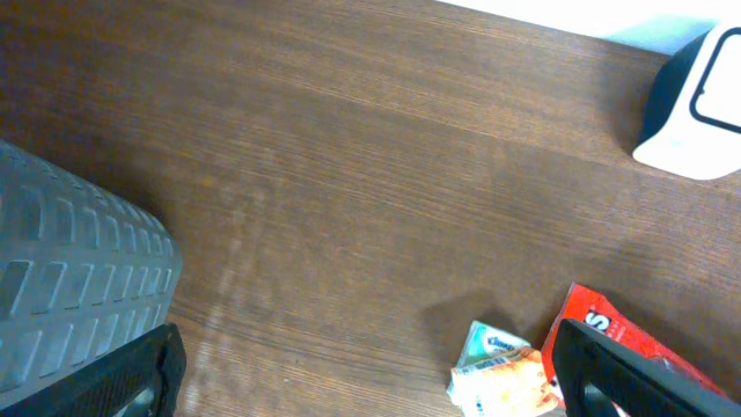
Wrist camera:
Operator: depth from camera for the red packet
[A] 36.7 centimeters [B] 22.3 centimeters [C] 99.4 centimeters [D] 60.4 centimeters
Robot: [A]
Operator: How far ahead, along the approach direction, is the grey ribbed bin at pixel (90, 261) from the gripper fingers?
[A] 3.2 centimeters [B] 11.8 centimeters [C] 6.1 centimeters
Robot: [B]
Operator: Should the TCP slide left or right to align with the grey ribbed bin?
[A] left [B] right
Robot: [A]
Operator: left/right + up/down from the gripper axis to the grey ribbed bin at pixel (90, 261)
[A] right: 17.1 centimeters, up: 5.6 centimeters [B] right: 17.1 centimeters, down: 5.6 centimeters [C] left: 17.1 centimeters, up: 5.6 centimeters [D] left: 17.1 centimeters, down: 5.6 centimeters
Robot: [D]
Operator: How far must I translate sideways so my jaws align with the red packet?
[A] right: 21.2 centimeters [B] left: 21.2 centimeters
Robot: [A]
